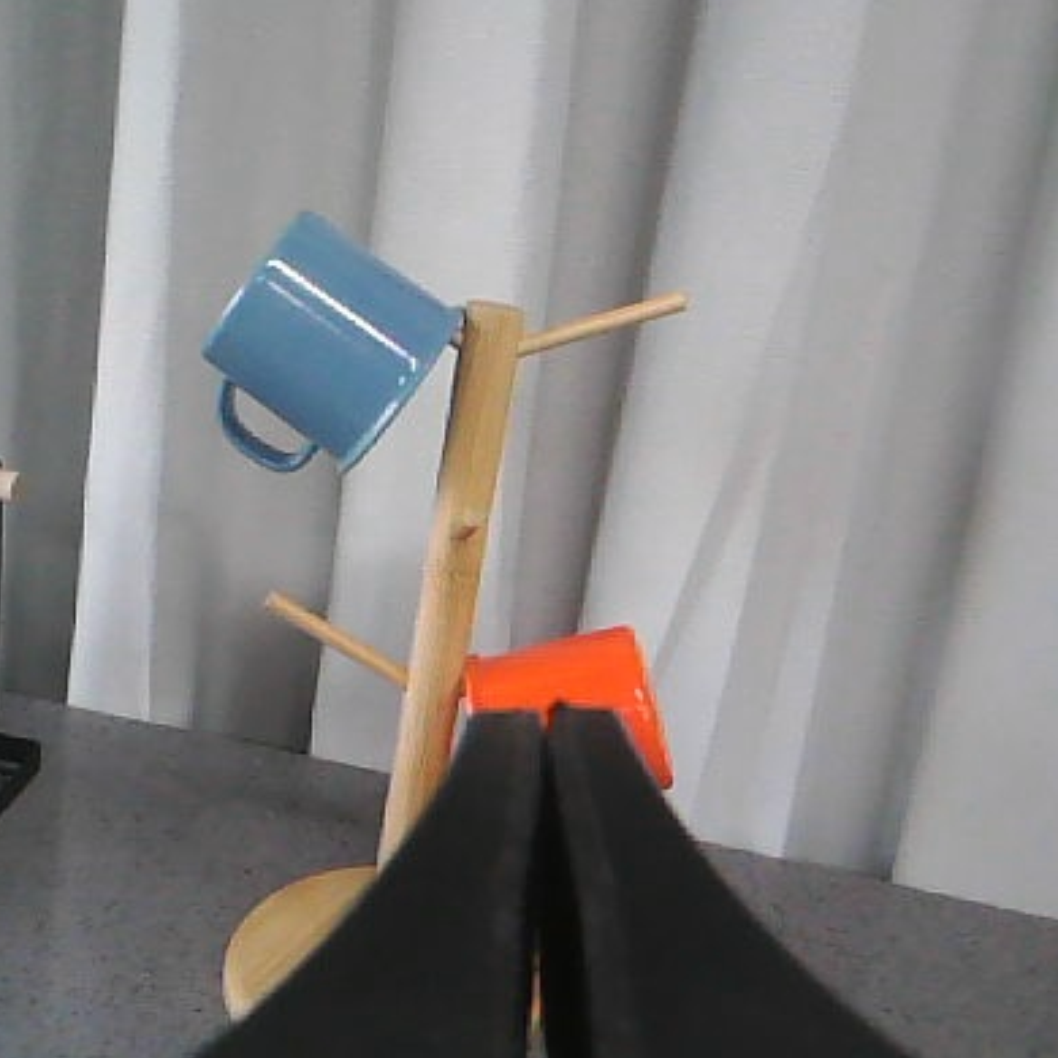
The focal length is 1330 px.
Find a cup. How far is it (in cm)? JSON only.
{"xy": [326, 337], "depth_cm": 44.6}
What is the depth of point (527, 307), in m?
0.63
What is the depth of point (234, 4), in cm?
60.7
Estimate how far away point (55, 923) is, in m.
0.56
